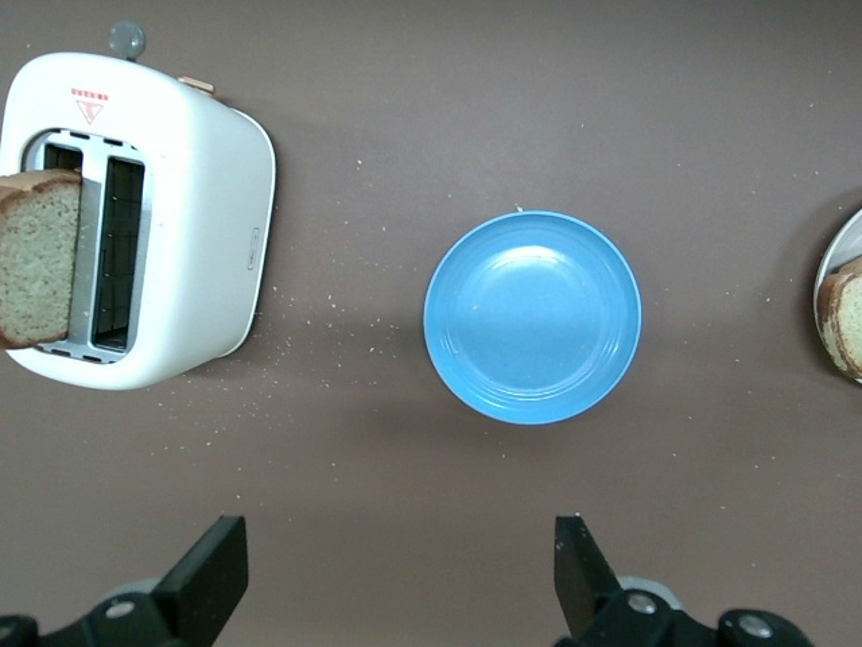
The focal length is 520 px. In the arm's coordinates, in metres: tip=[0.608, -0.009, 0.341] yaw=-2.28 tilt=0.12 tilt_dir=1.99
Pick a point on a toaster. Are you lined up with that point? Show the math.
Toaster: at (178, 167)
Going straight down, the gripper lands at: (442, 326)
Error right in the image ≈ -0.162 m
Error up in the image ≈ 0.134 m
Image right, in the arm's axes = (cos(yaw), sin(yaw)) = (cos(-2.28), sin(-2.28)) = (-0.651, -0.759)
Image up, in the arm's axes = (-sin(yaw), cos(yaw)) = (0.759, -0.651)
Move = error right · image right + error up · image up = -0.162 · (-0.651, -0.759) + 0.134 · (0.759, -0.651) = (0.207, 0.036) m
New position = tip + move = (0.608, -0.009) + (0.207, 0.036) = (0.815, 0.027) m
Distance to move = √(0.207² + 0.036²) = 0.210 m
Lined up (within 0.02 m)? 0.210 ≥ 0.02, so no
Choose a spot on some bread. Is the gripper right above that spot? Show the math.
Bread: at (41, 201)
Going straight down, the gripper lands at: (442, 326)
Error right in the image ≈ -0.230 m
Error up in the image ≈ 0.113 m
Image right, in the arm's axes = (cos(yaw), sin(yaw)) = (cos(-2.28), sin(-2.28)) = (-0.651, -0.759)
Image up, in the arm's axes = (-sin(yaw), cos(yaw)) = (0.759, -0.651)
Move = error right · image right + error up · image up = -0.230 · (-0.651, -0.759) + 0.113 · (0.759, -0.651) = (0.235, 0.101) m
New position = tip + move = (0.608, -0.009) + (0.235, 0.101) = (0.843, 0.092) m
Distance to move = √(0.235² + 0.101²) = 0.256 m
Lined up (within 0.02 m)? 0.256 ≥ 0.02, so no
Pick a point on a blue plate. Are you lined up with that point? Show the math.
Blue plate: at (534, 299)
Going straight down, the gripper lands at: (442, 326)
Error right in the image ≈ 0.087 m
Error up in the image ≈ 0.023 m
Image right, in the arm's axes = (cos(yaw), sin(yaw)) = (cos(-2.28), sin(-2.28)) = (-0.651, -0.759)
Image up, in the arm's axes = (-sin(yaw), cos(yaw)) = (0.759, -0.651)
Move = error right · image right + error up · image up = 0.087 · (-0.651, -0.759) + 0.023 · (0.759, -0.651) = (-0.039, -0.081) m
New position = tip + move = (0.608, -0.009) + (-0.039, -0.081) = (0.569, -0.090) m
Distance to move = √((-0.039)² + (-0.081)²) = 0.090 m
Lined up (within 0.02 m)? 0.090 ≥ 0.02, so no
